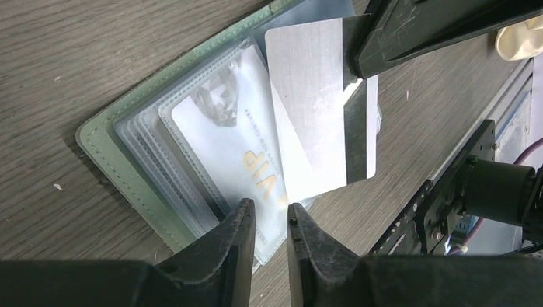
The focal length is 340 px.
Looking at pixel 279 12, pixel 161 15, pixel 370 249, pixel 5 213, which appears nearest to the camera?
pixel 5 213

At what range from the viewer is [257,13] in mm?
161

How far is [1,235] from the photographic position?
0.11 m

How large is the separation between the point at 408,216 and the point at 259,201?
20.7 cm

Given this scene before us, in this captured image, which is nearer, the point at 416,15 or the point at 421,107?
the point at 416,15

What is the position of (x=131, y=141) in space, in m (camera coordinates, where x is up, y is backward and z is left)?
(0.004, -0.115, 0.048)

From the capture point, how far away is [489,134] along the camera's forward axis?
412 mm

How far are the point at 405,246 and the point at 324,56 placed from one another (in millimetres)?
235

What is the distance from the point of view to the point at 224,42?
0.496 ft

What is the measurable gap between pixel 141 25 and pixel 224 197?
0.07 meters

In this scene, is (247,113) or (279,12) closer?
(247,113)

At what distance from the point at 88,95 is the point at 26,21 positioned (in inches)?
1.07

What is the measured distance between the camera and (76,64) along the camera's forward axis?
11.6 cm

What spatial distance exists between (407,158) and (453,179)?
92 mm

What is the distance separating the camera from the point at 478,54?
372 millimetres

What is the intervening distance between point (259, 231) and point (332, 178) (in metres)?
0.05

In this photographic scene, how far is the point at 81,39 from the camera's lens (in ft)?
0.38

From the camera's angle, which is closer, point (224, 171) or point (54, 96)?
point (54, 96)

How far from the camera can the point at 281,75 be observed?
0.495ft

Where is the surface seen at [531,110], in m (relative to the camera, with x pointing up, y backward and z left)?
(0.074, -0.574, -0.450)

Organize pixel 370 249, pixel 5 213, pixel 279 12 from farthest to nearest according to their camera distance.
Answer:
pixel 370 249
pixel 279 12
pixel 5 213

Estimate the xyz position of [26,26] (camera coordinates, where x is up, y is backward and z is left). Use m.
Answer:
(0.039, -0.105, 0.076)

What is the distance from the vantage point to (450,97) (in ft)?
1.10
